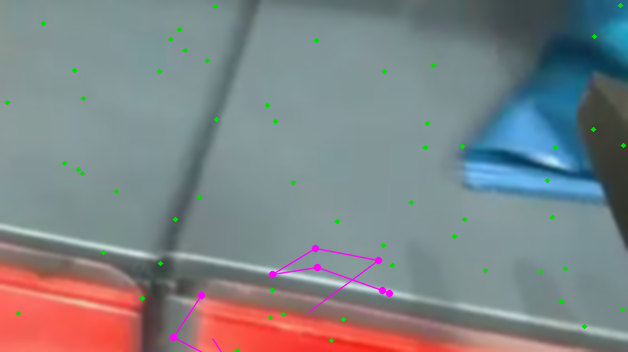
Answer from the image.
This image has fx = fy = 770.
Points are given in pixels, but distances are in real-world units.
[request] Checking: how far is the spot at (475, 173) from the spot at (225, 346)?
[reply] 0.089 m
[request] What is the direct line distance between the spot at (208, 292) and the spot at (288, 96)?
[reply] 0.078 m
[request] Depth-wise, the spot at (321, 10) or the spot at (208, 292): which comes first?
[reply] the spot at (208, 292)
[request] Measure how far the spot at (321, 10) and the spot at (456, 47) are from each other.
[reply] 0.052 m
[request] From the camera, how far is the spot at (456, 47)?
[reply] 0.276 m
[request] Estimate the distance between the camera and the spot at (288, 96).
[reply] 0.253 m
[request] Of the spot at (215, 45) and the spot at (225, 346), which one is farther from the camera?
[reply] the spot at (215, 45)
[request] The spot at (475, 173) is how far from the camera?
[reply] 0.232 m
